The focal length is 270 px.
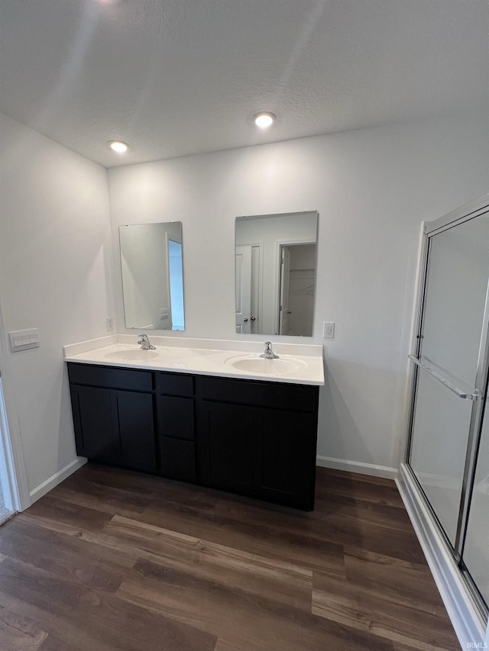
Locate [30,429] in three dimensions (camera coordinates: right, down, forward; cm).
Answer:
(-139, 68, 178)

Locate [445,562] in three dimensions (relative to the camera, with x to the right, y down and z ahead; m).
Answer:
(0.93, 1.10, 1.27)

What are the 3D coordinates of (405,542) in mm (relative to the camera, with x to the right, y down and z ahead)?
(888, 1197, 1506)

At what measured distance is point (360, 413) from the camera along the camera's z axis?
2008mm

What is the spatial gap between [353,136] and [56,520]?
307cm

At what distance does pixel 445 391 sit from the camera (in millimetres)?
1660

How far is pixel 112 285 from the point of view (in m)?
2.45

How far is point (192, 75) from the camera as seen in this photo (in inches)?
52.6

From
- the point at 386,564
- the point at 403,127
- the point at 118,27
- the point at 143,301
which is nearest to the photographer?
the point at 118,27

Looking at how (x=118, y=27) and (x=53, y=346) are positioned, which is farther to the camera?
(x=53, y=346)

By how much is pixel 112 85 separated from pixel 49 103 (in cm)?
42

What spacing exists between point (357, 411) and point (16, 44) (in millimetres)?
2705

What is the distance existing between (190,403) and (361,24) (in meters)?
2.00

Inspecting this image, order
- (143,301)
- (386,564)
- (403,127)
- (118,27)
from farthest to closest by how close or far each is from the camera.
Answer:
(143,301)
(403,127)
(386,564)
(118,27)

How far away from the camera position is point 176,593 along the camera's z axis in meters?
1.25

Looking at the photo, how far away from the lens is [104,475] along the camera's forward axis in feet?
6.79

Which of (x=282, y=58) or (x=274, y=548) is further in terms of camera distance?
(x=274, y=548)

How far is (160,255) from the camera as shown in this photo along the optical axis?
230cm

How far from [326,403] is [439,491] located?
2.63 feet

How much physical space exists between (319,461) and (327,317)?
113 cm

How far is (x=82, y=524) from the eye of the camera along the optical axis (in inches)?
64.0

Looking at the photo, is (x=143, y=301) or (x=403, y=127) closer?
(x=403, y=127)

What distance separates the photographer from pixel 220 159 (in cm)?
206
